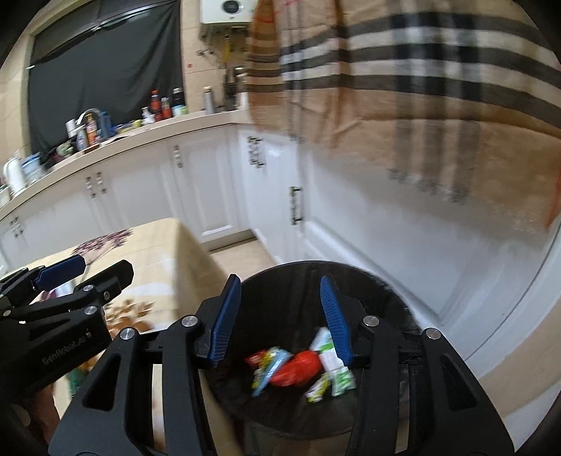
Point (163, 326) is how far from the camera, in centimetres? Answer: 17 centimetres.
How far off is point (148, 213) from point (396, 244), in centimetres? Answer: 112 centimetres.
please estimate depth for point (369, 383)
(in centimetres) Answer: 5 centimetres.
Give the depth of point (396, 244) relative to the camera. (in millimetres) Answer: 325 millimetres.
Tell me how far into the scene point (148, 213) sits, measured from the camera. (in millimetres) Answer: 988 millimetres.
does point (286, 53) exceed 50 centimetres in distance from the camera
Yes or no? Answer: No.
